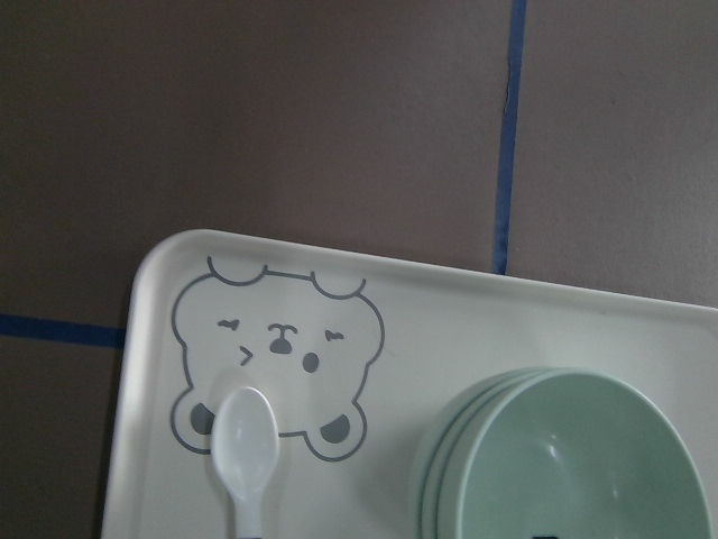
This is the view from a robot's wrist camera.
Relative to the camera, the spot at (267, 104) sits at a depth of 317 mm.
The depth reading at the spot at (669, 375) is 362 mm.
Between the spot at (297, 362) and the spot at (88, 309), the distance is 115 mm.
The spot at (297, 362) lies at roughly 294 mm from the camera.
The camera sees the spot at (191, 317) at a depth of 283 mm.
